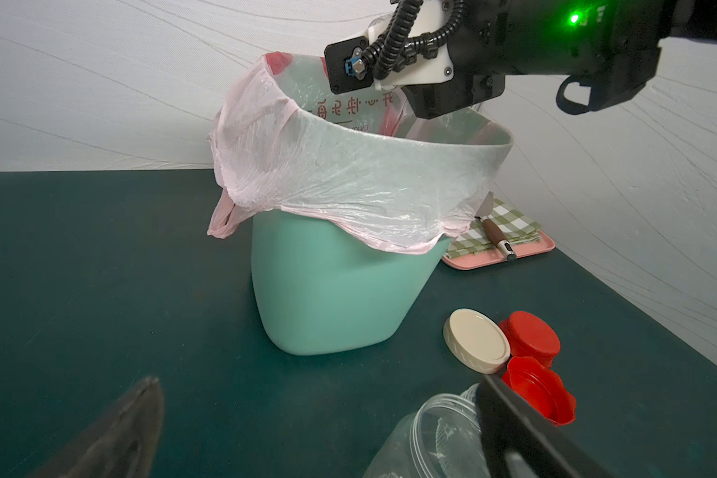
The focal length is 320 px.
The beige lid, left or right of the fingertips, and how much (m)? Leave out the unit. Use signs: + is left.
-0.202

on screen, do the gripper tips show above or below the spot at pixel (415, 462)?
above

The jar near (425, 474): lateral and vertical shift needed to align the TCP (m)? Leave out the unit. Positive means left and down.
(-0.065, 0.128)

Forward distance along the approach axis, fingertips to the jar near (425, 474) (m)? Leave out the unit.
0.044

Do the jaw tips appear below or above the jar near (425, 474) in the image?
above

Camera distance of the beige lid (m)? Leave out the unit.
0.413

